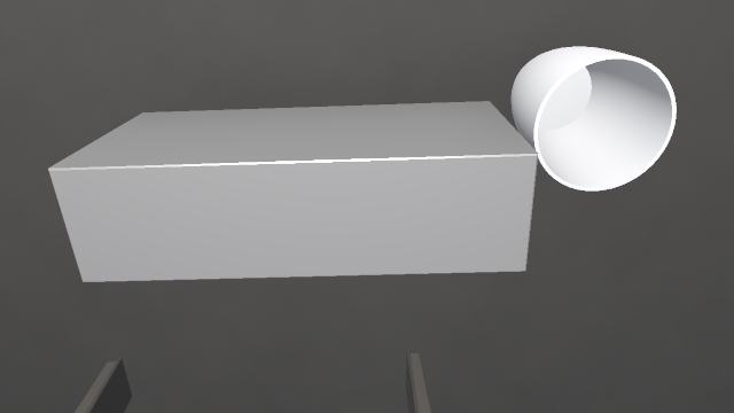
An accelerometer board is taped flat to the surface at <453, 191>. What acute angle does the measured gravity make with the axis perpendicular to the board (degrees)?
0 degrees
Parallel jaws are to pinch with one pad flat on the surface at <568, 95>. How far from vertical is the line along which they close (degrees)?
0 degrees
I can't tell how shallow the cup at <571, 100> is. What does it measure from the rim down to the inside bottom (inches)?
3.0 inches
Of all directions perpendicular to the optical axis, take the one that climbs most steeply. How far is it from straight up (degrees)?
66 degrees
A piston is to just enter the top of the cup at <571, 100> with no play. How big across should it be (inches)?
2.4 inches
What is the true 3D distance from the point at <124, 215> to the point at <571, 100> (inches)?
10.1 inches
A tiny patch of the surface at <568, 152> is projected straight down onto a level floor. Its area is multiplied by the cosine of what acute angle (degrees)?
83 degrees
